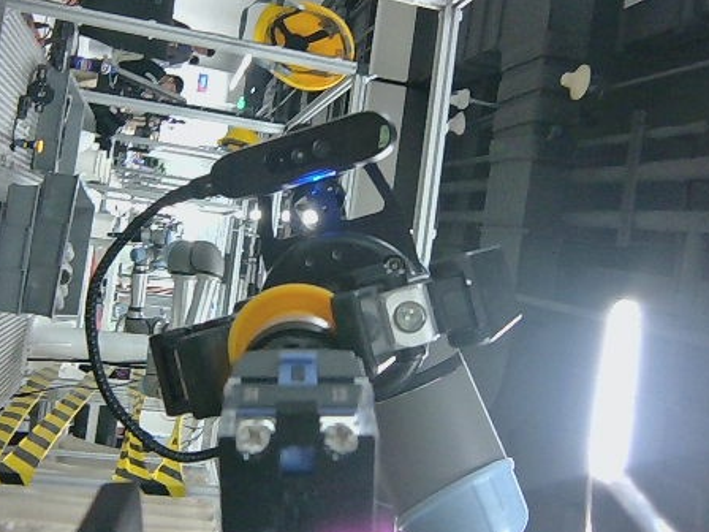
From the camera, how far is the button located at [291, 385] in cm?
23.5 cm
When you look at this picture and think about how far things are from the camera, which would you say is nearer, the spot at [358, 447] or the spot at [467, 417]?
the spot at [358, 447]
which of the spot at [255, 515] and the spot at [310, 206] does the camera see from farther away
the spot at [310, 206]
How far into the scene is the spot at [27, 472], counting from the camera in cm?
170.5 cm
